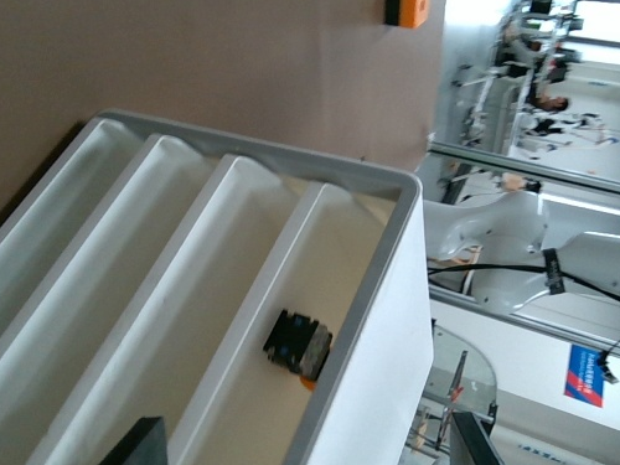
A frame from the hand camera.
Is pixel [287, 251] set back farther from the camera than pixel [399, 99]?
no
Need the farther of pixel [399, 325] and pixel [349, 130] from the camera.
Probably pixel [349, 130].
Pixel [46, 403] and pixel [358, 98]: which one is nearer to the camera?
Going with pixel [46, 403].
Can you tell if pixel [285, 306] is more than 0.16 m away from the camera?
yes
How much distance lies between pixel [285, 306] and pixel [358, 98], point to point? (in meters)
The distance is about 0.686 m.
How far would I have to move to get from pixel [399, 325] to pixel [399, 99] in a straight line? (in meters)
About 0.940 m apart.
